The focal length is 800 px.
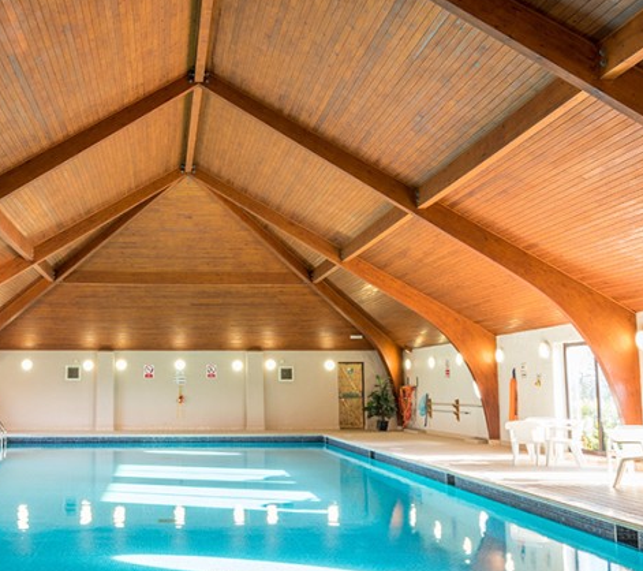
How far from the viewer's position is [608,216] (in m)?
8.60

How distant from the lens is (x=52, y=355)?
17.5 metres

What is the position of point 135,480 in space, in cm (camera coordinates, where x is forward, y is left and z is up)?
(1085, 258, -270)

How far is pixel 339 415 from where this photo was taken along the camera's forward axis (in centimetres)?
1906

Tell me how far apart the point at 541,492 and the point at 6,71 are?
6.54m

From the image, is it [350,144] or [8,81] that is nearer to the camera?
[8,81]

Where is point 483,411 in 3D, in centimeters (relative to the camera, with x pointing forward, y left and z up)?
(1469, -275, -221)

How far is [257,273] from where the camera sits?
16123 millimetres

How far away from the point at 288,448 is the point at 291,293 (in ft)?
10.4

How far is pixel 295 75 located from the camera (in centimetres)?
846

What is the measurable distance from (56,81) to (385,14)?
322cm

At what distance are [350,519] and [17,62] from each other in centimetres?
544

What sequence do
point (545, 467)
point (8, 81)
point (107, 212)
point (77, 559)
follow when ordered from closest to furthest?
point (77, 559) → point (8, 81) → point (545, 467) → point (107, 212)

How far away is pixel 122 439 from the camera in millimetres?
16087

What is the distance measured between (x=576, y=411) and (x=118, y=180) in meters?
7.68

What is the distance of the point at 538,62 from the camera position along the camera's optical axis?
612 centimetres

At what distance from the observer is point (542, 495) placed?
27.0ft

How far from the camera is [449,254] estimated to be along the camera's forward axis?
11.9 meters

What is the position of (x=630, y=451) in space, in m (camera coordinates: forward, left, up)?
(9.05, -3.15, -1.74)

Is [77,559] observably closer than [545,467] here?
Yes

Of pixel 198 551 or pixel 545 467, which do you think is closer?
pixel 198 551

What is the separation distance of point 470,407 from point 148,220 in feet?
22.5

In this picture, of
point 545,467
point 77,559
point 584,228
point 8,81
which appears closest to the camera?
point 77,559
